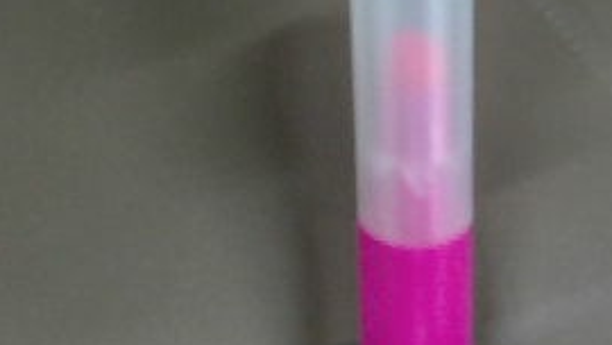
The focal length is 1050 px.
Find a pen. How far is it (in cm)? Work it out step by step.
Location: (406, 1)
Edge pixels: (361, 273), (470, 273)
Size in pixels = 470 - 361 = 109 px
Real size: about 1.5 cm
Depth = focal length * real size / size in pixels = 1050 * 1.5 / 109 = 14.4 cm
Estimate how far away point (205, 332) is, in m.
0.16
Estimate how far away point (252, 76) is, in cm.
15.4
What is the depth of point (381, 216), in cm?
14.6
